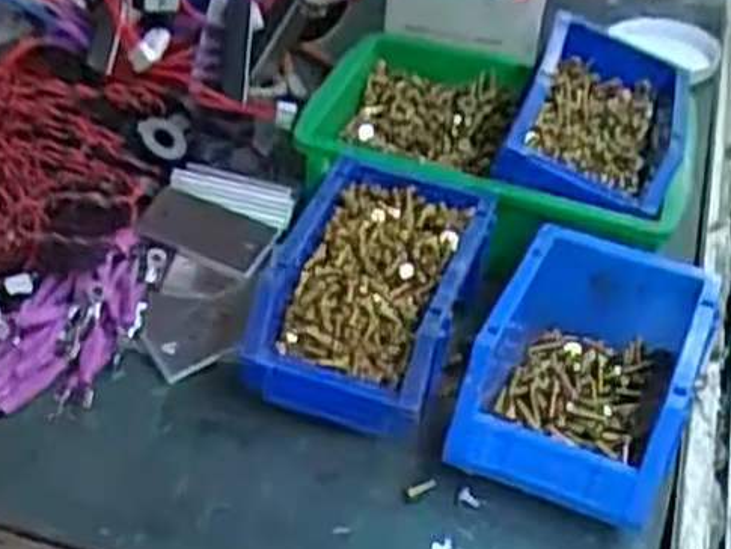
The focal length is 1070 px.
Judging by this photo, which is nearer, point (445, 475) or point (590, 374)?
point (445, 475)

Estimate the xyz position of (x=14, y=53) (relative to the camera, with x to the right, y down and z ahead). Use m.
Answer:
(-0.251, -0.158, 0.766)

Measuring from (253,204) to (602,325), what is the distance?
0.24 m

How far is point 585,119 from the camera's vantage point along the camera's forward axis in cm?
71.7

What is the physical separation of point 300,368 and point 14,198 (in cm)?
19.4

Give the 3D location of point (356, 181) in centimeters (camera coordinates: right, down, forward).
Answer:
(-0.6, -5.5, 64.2)

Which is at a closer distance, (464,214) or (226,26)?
(464,214)

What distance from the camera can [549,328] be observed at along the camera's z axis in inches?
25.48

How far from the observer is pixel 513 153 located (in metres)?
0.68

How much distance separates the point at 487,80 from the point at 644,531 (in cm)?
37.1

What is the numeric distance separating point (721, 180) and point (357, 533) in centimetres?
48.3

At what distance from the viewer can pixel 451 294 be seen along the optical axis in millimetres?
574

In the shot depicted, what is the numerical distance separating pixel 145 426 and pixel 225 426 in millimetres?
43

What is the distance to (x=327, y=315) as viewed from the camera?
0.59m

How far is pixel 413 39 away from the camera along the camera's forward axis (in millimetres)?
819

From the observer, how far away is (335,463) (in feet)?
1.89

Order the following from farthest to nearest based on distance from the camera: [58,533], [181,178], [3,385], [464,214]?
[181,178], [464,214], [3,385], [58,533]

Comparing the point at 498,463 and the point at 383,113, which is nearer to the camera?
the point at 498,463

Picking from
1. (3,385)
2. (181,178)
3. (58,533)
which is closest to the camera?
(58,533)

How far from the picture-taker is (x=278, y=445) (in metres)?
0.58

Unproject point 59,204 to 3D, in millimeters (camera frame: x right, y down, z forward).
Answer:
(-184, -42, 641)

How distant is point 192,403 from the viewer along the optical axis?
58.6cm

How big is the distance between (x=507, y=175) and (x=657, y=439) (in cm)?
22.8
